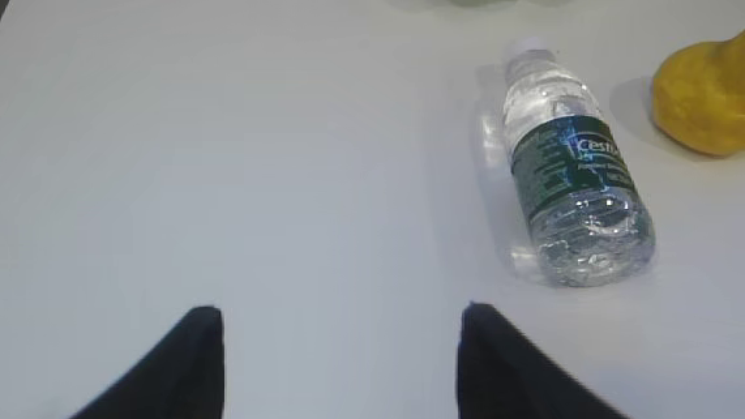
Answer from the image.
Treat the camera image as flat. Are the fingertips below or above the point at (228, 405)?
above
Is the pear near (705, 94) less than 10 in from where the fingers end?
no
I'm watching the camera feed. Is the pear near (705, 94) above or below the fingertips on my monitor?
above
